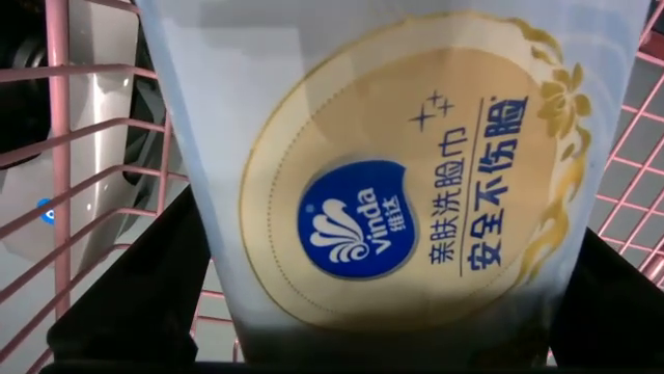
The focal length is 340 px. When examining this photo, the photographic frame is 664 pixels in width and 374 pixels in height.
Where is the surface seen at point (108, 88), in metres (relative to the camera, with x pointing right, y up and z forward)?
(-0.337, 0.151, 0.505)

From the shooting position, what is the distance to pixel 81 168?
53.0 centimetres

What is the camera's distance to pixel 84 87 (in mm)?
489

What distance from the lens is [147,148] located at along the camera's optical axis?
58.2 centimetres

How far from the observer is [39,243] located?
58.5 centimetres

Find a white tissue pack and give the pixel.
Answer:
[394, 177]

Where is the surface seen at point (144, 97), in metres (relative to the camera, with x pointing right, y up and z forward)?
(-0.299, 0.147, 0.537)

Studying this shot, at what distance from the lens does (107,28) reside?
467 millimetres

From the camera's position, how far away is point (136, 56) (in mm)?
494

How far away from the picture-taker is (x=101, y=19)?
0.465m

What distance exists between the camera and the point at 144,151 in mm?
584
